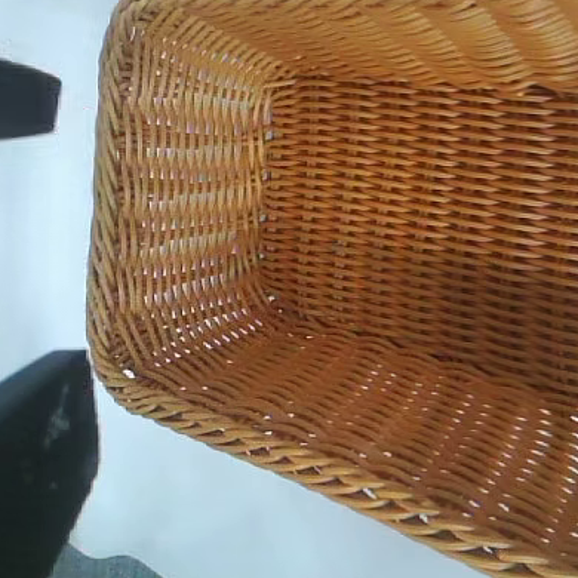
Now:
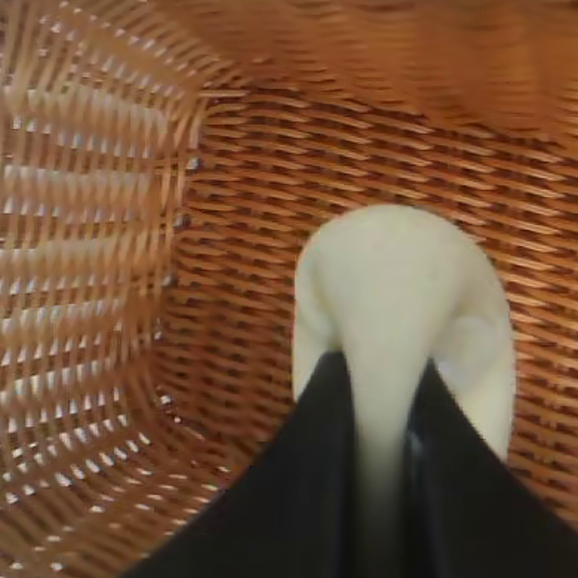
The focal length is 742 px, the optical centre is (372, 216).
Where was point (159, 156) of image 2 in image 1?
[244, 132]
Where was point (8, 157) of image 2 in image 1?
[147, 143]
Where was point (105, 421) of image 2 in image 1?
[233, 312]
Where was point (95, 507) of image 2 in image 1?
[229, 360]
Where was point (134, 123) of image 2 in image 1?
[224, 112]
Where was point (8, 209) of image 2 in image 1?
[152, 176]
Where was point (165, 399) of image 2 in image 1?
[271, 298]
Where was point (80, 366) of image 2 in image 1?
[212, 277]
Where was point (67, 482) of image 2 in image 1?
[211, 346]
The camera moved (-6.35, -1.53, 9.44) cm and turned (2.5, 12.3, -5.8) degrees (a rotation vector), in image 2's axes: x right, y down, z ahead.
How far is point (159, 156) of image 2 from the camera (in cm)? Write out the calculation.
Match in image 1: (244, 132)
Lens distortion: small
With the camera's turn undone = (244, 132) rotated by (-2.5, -12.3, 5.8) degrees = (80, 139)
Shift in x = 80 - 159 = -79 px
Pixels from centre = 80 - 372 = -292 px
Depth = (focal length · move right - pixels from centre · move ahead) / shift = (742 · (-6.35) - (-292) · 9.44) / (-79) = (-4711.7 - (-2756.48)) / (-79) = -1955.22 / (-79) = 24.7 cm
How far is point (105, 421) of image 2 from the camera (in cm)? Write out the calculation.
Match in image 1: (233, 312)
Lens distortion: small
With the camera's turn undone = (233, 312) rotated by (-2.5, -12.3, 5.8) degrees = (45, 329)
Shift in y = 329 - 421 = -92 px
Pixels from centre = 329 - 216 = 113 px
Depth = (focal length · move down - pixels from centre · move ahead) / shift = (742 · (-1.53) - 113 · 9.44) / (-92) = (-1135.26 - 1066.72) / (-92) = -2201.98 / (-92) = 23.9 cm
